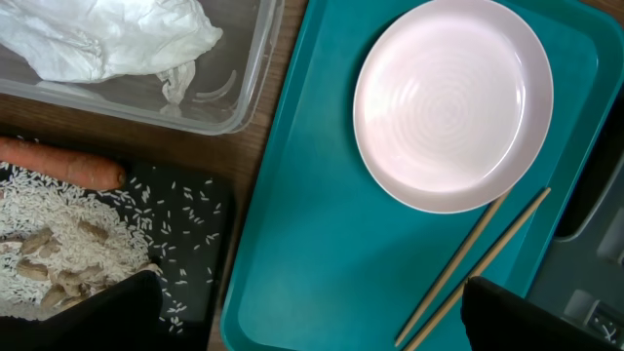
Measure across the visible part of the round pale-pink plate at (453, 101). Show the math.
Physical size ≈ 18.5 cm
Edge pixels: (354, 106), (552, 106)
Apparent size = 552 - 354 = 198 px
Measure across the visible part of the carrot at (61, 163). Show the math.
Physical size ≈ 2.4 cm
Edge pixels: (58, 178), (65, 149)
Apparent size = sqrt((65 - 58)^2 + (178 - 149)^2) = 30 px
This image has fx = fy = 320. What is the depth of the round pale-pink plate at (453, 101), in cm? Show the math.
Distance from the camera = focal length * physical size / apparent size = 320 * 18.5 / 198 = 29.9 cm
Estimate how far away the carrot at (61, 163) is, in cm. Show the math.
Distance from the camera = focal length * physical size / apparent size = 320 * 2.4 / 30 = 25.6 cm
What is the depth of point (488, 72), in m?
0.29
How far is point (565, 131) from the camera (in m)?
0.32
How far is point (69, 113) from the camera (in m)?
0.26
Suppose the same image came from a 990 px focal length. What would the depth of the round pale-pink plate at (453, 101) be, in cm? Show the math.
Distance from the camera = focal length * physical size / apparent size = 990 * 18.5 / 198 = 92.5 cm
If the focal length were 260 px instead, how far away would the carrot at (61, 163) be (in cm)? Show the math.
Distance from the camera = focal length * physical size / apparent size = 260 * 2.4 / 30 = 20.8 cm
